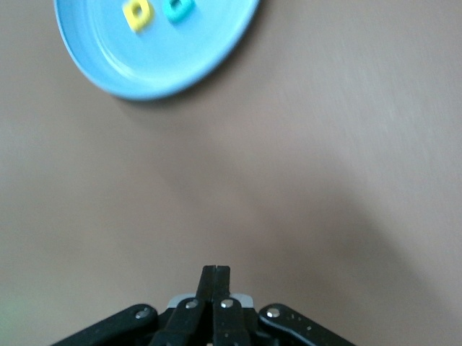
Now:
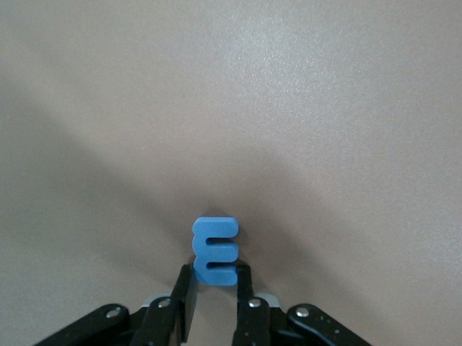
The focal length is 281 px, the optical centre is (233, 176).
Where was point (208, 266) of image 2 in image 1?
out of view
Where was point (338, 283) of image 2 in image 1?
out of view
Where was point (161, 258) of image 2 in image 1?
out of view
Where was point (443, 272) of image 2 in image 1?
out of view
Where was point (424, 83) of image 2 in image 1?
out of view
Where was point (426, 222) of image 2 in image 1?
out of view
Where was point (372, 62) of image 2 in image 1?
[420, 287]
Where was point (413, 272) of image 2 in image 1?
out of view
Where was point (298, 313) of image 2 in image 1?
on the gripper
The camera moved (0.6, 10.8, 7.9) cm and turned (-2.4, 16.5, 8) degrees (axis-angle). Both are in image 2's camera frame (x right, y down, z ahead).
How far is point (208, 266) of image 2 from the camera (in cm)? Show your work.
Match in image 1: out of view, so can't triangulate
Depth ≈ 14.7 cm
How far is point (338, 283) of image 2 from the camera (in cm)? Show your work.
Match in image 1: out of view, so can't triangulate
Depth ≈ 15.2 cm
